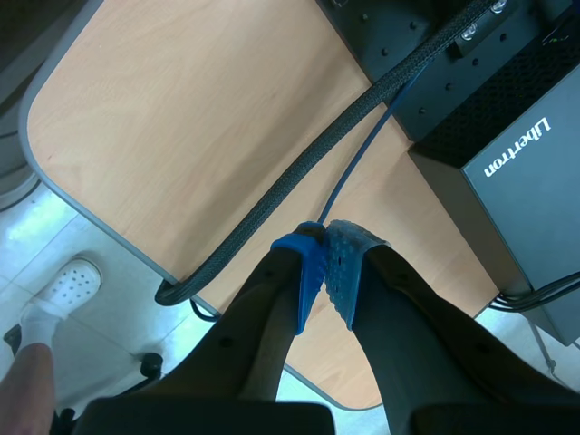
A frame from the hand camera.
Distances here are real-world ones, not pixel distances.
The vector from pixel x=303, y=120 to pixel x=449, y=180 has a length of 5.1 inches.
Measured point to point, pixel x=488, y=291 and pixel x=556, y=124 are 8.5 inches apart.
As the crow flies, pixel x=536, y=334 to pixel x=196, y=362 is 81.0 inches.
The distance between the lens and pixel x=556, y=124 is 10.2 inches.
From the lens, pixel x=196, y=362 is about 2.5 inches away.
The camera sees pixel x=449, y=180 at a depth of 11.4 inches.
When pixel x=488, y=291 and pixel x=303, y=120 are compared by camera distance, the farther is pixel x=488, y=291.
